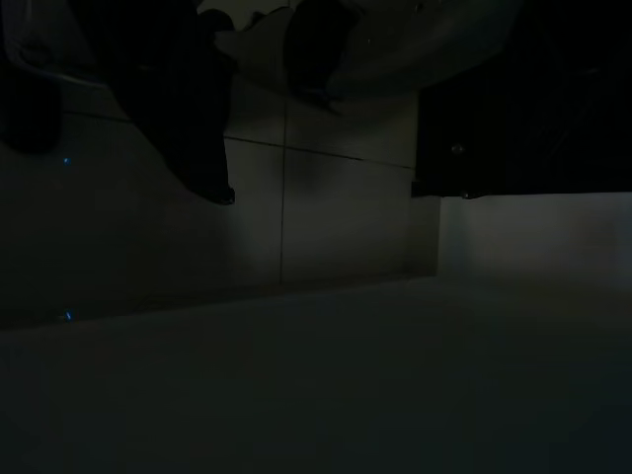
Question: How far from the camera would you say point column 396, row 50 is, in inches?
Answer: 11 inches from the camera.

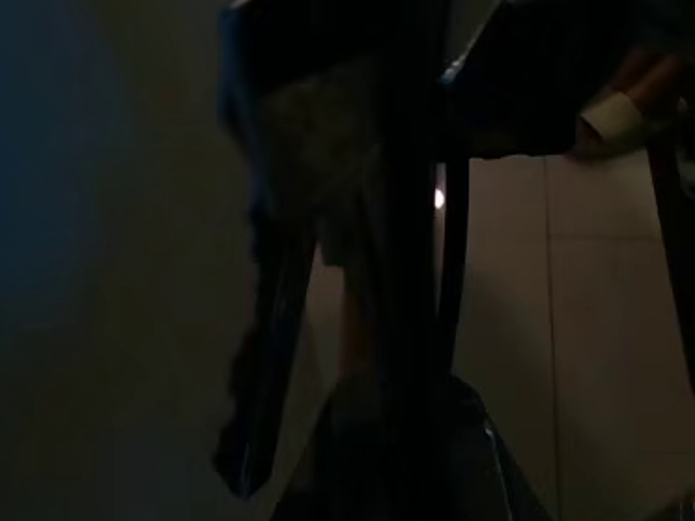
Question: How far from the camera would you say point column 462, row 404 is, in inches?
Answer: 3 inches from the camera.

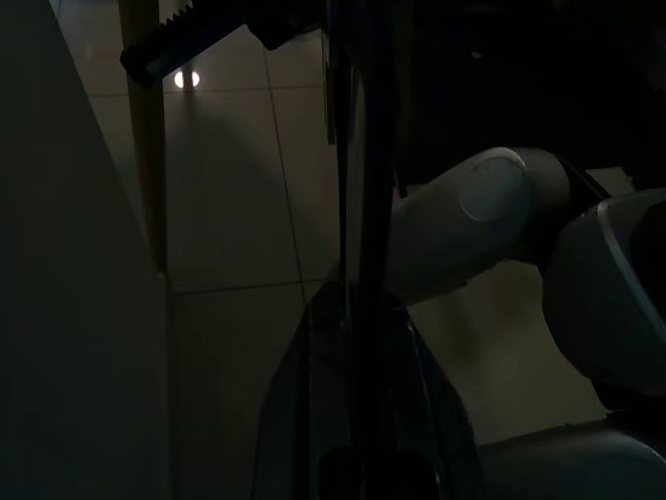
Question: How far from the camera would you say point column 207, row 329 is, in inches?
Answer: 34 inches from the camera.

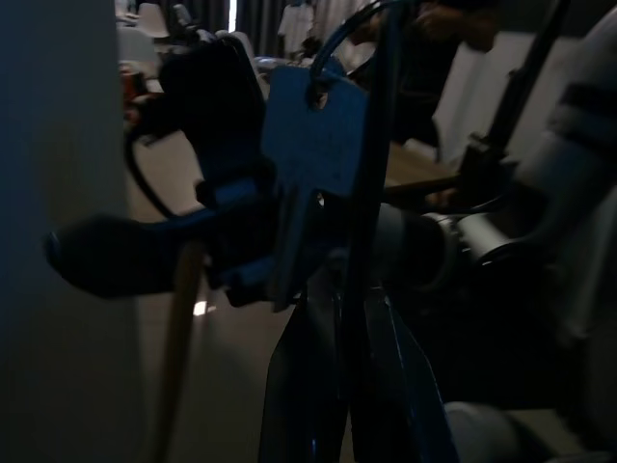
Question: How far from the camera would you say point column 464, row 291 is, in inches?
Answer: 12 inches from the camera.

